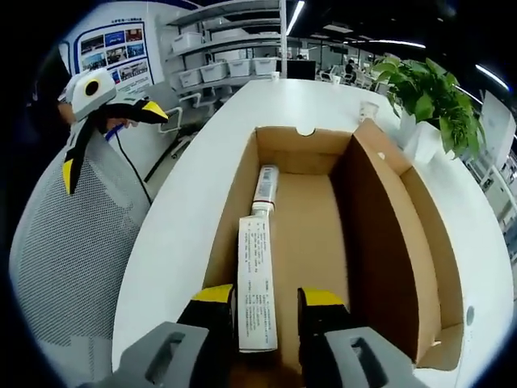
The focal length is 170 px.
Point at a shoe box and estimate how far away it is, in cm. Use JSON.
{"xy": [380, 234], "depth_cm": 14.6}
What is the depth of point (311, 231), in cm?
22.0
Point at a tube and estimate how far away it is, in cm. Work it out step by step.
Pixel: (265, 186)
Endpoints: (255, 189), (275, 192)
Apparent span = sqrt((275 - 255)**2 + (192 - 189)**2) = 20 px
Real span ~ 2.8 cm
Depth = focal length * real span / apparent span = 170 * 2.8 / 20 = 23.8 cm
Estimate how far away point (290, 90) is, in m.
0.75
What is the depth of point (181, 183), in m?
0.30
